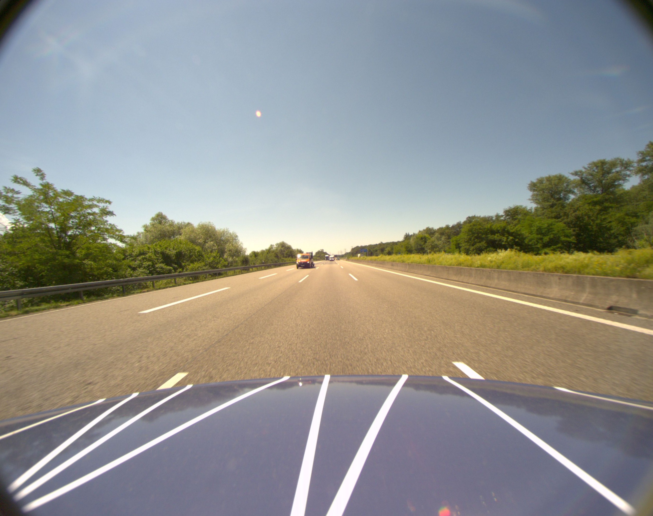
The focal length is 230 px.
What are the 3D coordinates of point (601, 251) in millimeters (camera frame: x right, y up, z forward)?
(65319, 2190, 54706)

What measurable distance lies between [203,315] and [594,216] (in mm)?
83932

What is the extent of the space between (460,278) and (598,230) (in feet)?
240

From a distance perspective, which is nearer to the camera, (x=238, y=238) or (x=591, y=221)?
(x=238, y=238)

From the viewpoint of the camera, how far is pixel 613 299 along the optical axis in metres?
5.74

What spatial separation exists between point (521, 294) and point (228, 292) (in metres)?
12.7

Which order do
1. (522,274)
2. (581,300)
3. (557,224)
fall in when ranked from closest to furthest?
(581,300) → (522,274) → (557,224)

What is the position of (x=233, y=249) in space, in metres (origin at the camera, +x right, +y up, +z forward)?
(-16.96, 1.92, 41.14)

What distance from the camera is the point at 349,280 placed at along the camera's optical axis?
16.1 m

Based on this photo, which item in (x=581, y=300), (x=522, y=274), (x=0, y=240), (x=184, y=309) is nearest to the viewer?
(x=581, y=300)

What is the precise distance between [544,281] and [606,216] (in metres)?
92.6

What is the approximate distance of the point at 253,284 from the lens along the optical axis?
15.4 metres

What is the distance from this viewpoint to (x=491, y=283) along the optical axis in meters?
10.1

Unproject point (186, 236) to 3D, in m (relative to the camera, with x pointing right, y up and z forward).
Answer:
(-22.46, 3.89, 36.46)

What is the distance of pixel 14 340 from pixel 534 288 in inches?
577

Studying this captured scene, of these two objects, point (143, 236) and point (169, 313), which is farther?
point (143, 236)

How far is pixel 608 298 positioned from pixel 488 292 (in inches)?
138

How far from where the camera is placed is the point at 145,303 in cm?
955

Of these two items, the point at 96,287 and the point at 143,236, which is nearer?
the point at 96,287

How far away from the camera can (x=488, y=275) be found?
1040 cm

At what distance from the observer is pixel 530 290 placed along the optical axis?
26.8 feet

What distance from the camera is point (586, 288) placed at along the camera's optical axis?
6.36m

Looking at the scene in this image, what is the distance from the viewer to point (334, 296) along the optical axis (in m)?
9.58
